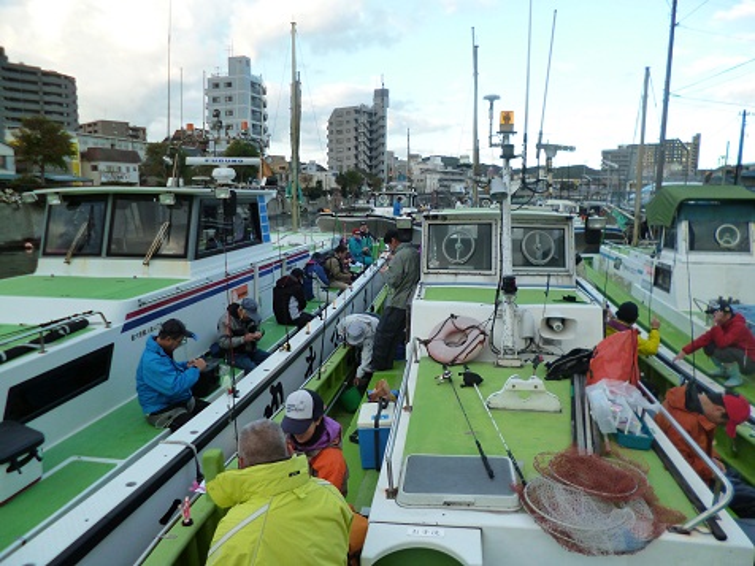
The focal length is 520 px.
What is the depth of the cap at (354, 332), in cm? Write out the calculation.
Edges: (355, 320), (355, 345)
Actual size ~ 25.4 cm
Apparent size = 345 - 320 = 25 px
Distance from the camera = focal length * actual size / apparent size = 520 * 25.4 / 25 = 528.3 cm
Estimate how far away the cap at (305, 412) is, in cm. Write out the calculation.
Edges: (301, 389), (301, 434)
Actual size ~ 21.8 cm
Apparent size = 434 - 389 = 45 px
Distance from the camera = focal length * actual size / apparent size = 520 * 21.8 / 45 = 251.9 cm
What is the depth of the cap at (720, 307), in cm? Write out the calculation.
Edges: (704, 310), (732, 307)
Actual size ~ 28.2 cm
Apparent size = sqrt((732 - 704)**2 + (310 - 307)**2) = 28 px
Distance from the camera = focal length * actual size / apparent size = 520 * 28.2 / 28 = 523.7 cm
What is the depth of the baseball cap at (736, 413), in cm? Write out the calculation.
Edges: (728, 393), (732, 438)
Actual size ~ 27.5 cm
Apparent size = sqrt((732 - 728)**2 + (438 - 393)**2) = 45 px
Distance from the camera = focal length * actual size / apparent size = 520 * 27.5 / 45 = 317.8 cm
